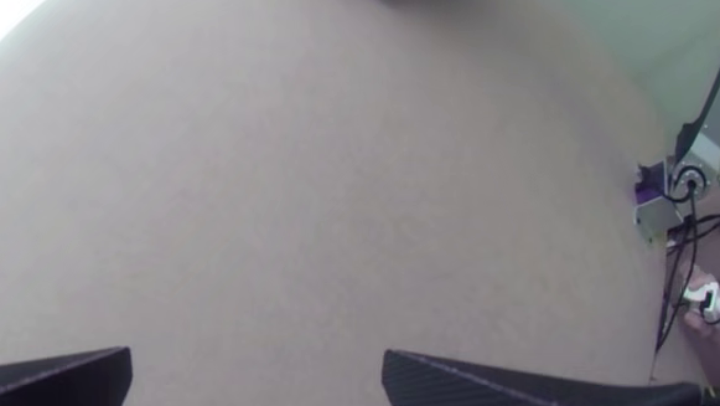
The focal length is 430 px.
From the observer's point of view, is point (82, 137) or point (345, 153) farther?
point (345, 153)

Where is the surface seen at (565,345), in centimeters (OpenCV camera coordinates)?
(20.3, 12.5, 35.9)

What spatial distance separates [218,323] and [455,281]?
0.593ft

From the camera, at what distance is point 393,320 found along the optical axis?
0.291m

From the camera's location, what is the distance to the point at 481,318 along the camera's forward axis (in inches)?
12.78

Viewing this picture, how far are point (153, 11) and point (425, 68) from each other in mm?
248

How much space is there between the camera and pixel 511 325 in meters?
0.336

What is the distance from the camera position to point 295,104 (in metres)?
0.318

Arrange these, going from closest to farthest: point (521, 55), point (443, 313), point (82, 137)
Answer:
point (82, 137) < point (443, 313) < point (521, 55)

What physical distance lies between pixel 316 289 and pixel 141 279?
0.369ft

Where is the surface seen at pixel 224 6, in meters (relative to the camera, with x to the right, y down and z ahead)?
(-0.106, -0.172, 0.328)

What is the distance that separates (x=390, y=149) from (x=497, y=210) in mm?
112

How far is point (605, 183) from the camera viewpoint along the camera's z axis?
471mm

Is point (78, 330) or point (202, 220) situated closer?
point (78, 330)

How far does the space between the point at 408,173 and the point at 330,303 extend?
0.405 feet

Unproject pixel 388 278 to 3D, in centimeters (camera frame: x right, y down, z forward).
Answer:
(2.1, 5.3, 30.0)

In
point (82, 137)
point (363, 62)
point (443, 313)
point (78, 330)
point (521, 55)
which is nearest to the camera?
point (78, 330)

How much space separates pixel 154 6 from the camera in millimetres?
302

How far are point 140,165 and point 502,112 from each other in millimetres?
342

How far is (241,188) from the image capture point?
10.93 inches

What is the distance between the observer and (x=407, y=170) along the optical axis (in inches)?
13.35

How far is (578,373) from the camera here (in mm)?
358

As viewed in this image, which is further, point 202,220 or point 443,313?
point 443,313
